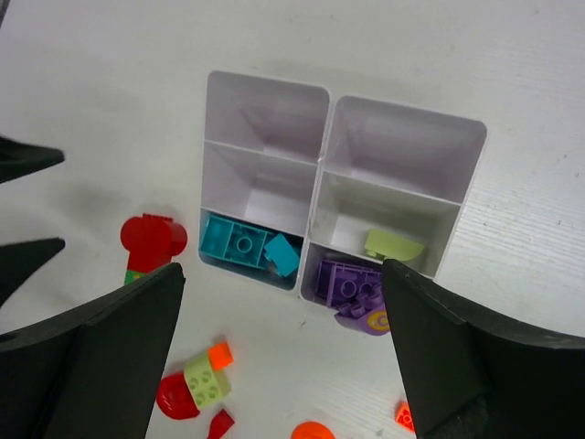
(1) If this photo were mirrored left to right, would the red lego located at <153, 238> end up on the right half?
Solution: yes
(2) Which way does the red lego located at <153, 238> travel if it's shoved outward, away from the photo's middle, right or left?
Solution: left
